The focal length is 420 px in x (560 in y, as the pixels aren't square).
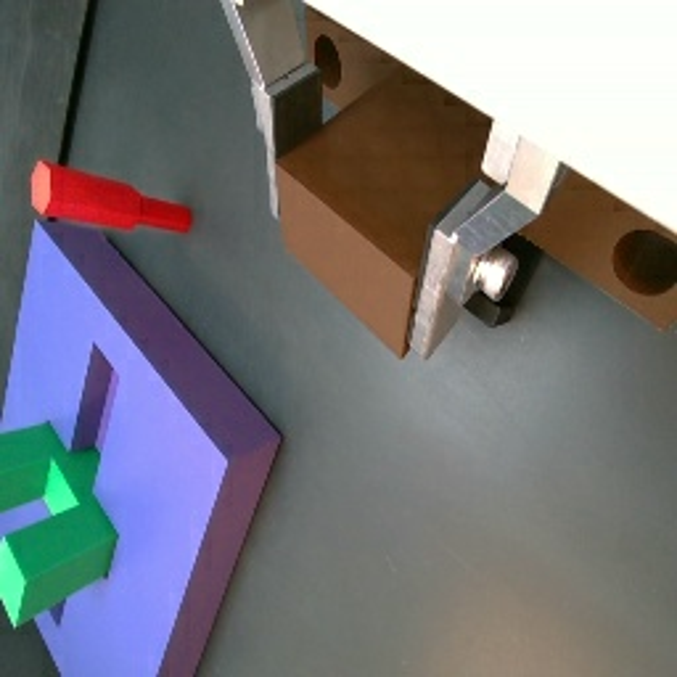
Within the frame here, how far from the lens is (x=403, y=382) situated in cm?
23.2

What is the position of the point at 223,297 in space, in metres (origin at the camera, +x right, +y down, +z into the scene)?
(-0.077, -0.024, 0.297)

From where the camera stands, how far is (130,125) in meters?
0.340

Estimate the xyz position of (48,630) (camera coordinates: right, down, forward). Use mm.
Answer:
(-232, 179, 339)

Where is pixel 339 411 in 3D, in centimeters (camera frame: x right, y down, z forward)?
(0.6, 3.2, 25.3)

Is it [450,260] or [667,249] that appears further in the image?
[667,249]

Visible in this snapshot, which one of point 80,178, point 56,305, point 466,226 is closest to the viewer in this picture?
point 466,226

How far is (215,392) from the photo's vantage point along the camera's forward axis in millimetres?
270

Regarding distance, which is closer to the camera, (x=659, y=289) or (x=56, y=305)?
(x=659, y=289)

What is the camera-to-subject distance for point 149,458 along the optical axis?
0.861 ft

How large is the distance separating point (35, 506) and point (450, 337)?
1.143 ft

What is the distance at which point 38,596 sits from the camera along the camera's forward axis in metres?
0.251

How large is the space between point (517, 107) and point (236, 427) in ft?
0.712

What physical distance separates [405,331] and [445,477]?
107 mm

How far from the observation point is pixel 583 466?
190 millimetres

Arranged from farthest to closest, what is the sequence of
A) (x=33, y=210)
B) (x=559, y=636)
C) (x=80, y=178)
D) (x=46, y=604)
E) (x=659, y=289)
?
1. (x=33, y=210)
2. (x=46, y=604)
3. (x=80, y=178)
4. (x=559, y=636)
5. (x=659, y=289)

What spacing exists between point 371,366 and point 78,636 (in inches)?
11.04

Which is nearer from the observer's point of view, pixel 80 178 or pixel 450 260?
pixel 450 260

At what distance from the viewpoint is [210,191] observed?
29.9 centimetres

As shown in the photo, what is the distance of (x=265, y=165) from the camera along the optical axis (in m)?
0.273

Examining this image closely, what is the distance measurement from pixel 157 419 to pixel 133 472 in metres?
0.039

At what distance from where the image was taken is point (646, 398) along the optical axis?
0.177 m

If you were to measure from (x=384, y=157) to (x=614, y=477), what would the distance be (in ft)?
0.484
